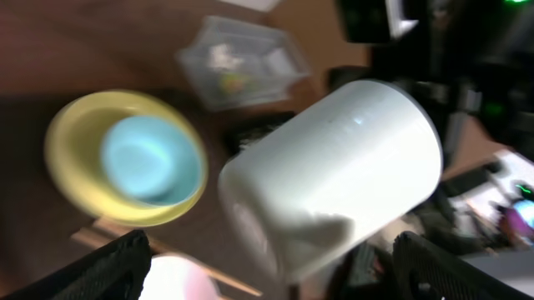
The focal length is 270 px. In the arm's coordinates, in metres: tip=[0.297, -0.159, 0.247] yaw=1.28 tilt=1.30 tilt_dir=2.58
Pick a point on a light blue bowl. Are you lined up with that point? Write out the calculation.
Light blue bowl: pixel (143, 158)
Going straight down, the gripper lands: below the picture
Offset right in the picture ≈ 0.004 m
Offset up in the picture ≈ 0.192 m
Picture right, in the arm's axes = (cos(yaw), sin(yaw)) = (cos(1.28), sin(1.28)) = (0.287, 0.958)
Picture up, in the arm's axes = (-sin(yaw), cos(yaw)) = (-0.958, 0.287)
Move = offset right · picture right + offset up · picture up = 0.004 · (0.287, 0.958) + 0.192 · (-0.958, 0.287) = (-0.183, 0.059) m
Target = tip + move = (0.297, -0.159) + (-0.183, 0.059) = (0.114, -0.100) m
Length of the move = √((-0.183)² + 0.059²) = 0.192 m
Lined up (within 0.02 m)? 0.192 ≥ 0.02, so no
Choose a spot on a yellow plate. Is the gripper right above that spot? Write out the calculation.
Yellow plate: pixel (75, 167)
Going straight down, the gripper lands: below the picture
Offset right in the picture ≈ -0.058 m
Offset up in the picture ≈ 0.141 m
Picture right, in the arm's axes = (cos(yaw), sin(yaw)) = (cos(1.28), sin(1.28)) = (0.287, 0.958)
Picture up, in the arm's axes = (-sin(yaw), cos(yaw)) = (-0.958, 0.287)
Move = offset right · picture right + offset up · picture up = -0.058 · (0.287, 0.958) + 0.141 · (-0.958, 0.287) = (-0.152, -0.015) m
Target = tip + move = (0.297, -0.159) + (-0.152, -0.015) = (0.145, -0.174) m
Length of the move = √((-0.152)² + (-0.015)²) = 0.153 m
Lined up (within 0.02 m)? 0.153 ≥ 0.02, so no
